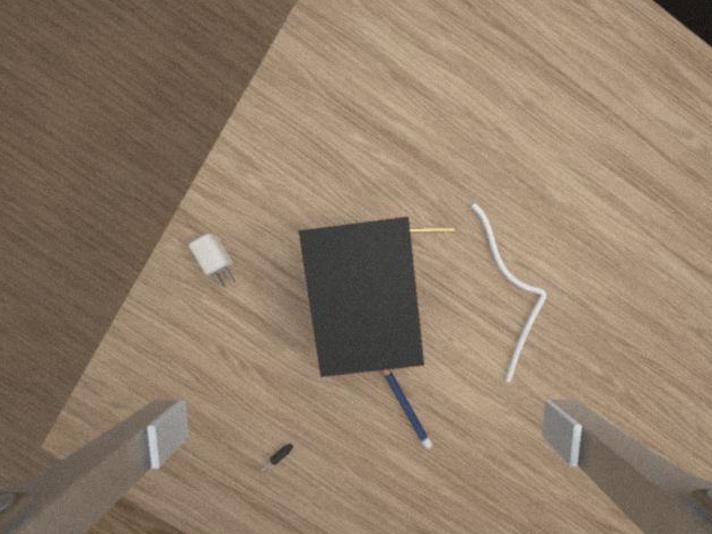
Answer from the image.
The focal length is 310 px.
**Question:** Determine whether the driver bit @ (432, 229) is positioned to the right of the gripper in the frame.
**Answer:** yes

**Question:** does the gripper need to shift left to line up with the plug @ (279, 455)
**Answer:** yes

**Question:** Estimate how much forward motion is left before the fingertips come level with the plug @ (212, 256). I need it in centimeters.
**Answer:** 23.4 cm

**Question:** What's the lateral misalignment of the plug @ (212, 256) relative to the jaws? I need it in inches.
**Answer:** left 6.3 in

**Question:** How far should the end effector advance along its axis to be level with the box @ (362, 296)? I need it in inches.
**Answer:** 6.9 in

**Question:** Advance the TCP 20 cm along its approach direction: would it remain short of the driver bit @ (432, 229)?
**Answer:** yes

